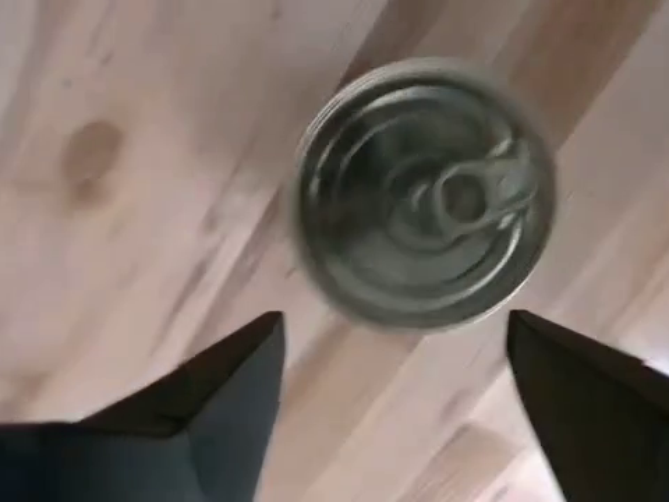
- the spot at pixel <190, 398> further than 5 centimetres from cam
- yes
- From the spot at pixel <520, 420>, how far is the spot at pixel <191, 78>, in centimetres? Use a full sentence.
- A string stretched from the spot at pixel <520, 420> to the spot at pixel <191, 78> would measure 21.2 centimetres.
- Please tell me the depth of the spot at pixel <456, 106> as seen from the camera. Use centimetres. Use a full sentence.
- The camera sees the spot at pixel <456, 106> at a depth of 16.4 centimetres.
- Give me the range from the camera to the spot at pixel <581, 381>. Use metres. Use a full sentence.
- The distance from the camera to the spot at pixel <581, 381> is 0.074 metres.
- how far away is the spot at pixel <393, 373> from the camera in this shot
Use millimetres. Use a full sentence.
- Relative to the camera, the spot at pixel <393, 373> sits at a depth of 207 millimetres.
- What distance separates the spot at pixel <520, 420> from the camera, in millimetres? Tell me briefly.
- The spot at pixel <520, 420> sits 218 millimetres from the camera.
